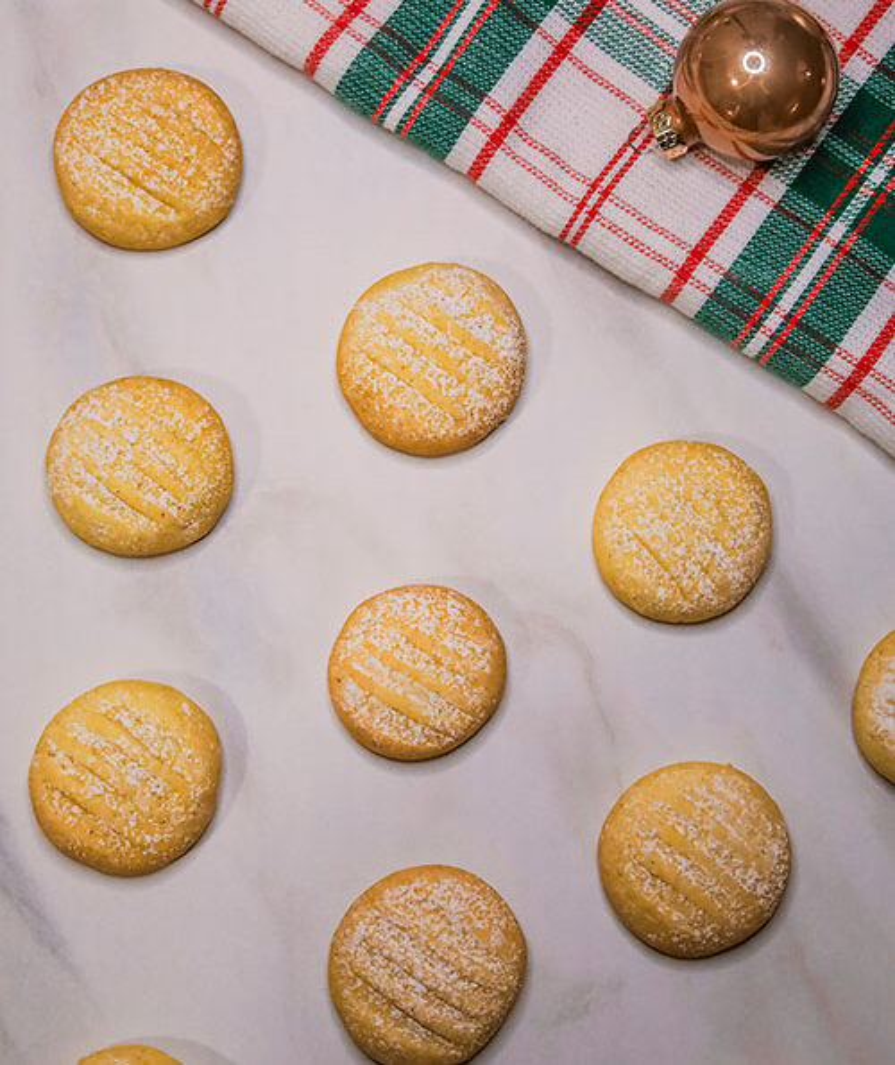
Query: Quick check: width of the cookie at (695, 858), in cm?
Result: 4.5 cm
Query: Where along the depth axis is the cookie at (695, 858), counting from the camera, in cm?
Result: 45.0 cm
